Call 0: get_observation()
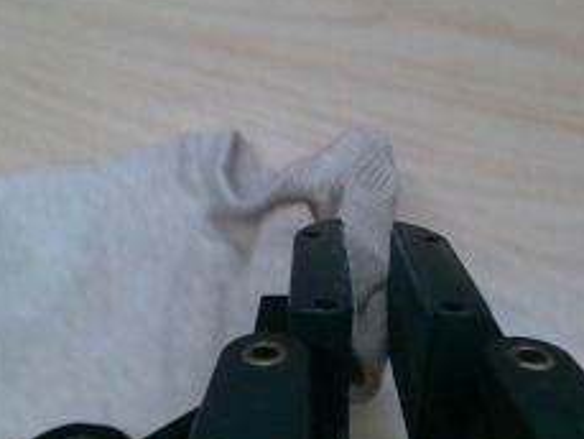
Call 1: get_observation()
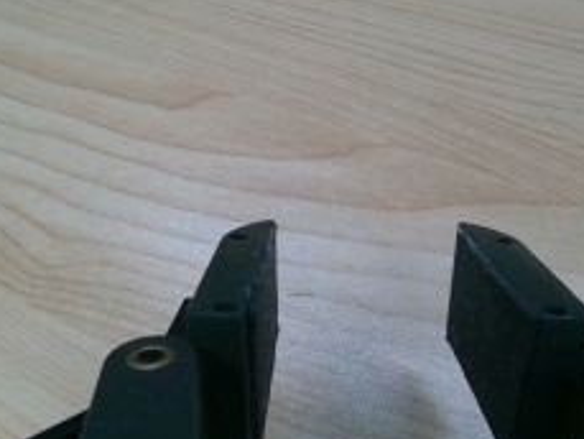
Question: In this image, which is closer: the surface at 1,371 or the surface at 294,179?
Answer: The surface at 1,371.

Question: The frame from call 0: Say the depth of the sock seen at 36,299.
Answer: 13.3 centimeters.

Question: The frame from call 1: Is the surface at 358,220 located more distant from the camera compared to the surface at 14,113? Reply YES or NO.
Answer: NO.

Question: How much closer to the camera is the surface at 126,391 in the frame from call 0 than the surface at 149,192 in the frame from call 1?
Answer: 4.0 centimeters.

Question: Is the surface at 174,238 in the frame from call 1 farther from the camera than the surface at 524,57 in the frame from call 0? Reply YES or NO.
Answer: NO.

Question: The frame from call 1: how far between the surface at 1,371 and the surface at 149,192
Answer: 5.7 centimeters.

